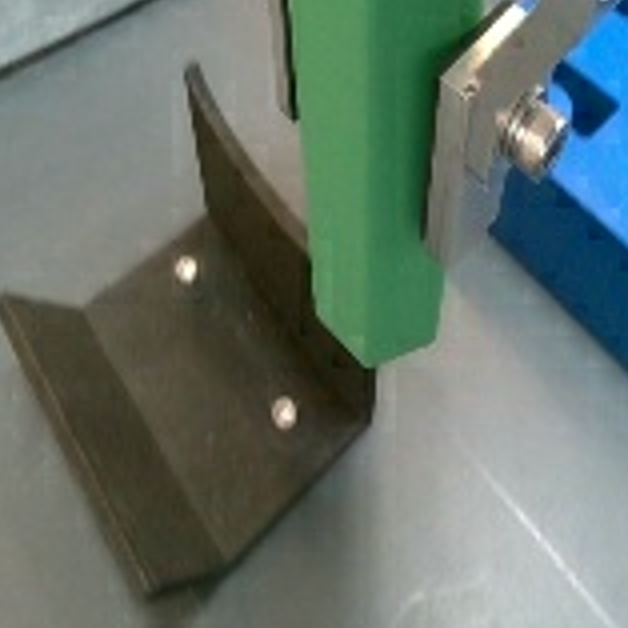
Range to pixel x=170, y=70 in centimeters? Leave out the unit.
38.5
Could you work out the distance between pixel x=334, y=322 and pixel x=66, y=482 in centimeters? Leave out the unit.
15.1
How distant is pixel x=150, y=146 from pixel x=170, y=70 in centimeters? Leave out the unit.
5.1
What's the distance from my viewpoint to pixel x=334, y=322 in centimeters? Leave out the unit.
17.4
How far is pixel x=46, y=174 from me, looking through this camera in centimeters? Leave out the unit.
34.7
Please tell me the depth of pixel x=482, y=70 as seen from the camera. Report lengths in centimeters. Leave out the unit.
10.8
